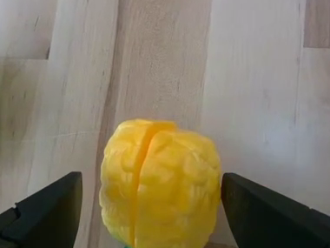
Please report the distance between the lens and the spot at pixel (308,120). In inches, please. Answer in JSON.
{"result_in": 5.5}
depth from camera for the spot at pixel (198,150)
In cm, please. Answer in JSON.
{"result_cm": 10.5}
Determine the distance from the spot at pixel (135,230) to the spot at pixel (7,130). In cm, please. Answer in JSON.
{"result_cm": 10.1}
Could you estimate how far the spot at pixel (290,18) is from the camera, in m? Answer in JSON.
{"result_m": 0.148}
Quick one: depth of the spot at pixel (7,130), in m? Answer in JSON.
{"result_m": 0.152}
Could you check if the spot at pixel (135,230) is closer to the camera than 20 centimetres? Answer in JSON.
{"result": true}
